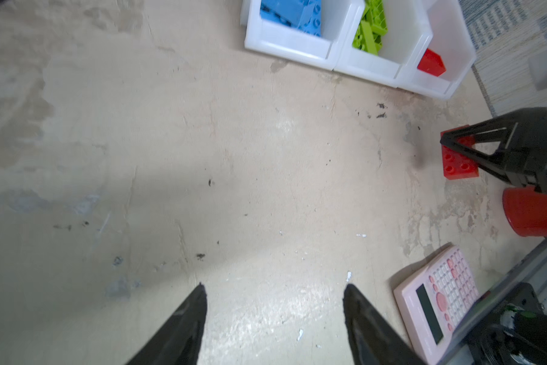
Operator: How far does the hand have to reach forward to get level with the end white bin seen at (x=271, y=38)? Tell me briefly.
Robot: Around 210 mm to go.
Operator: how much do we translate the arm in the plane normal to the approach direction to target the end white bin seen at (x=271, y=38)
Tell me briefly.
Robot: Move the gripper 1 mm left and 114 mm up.
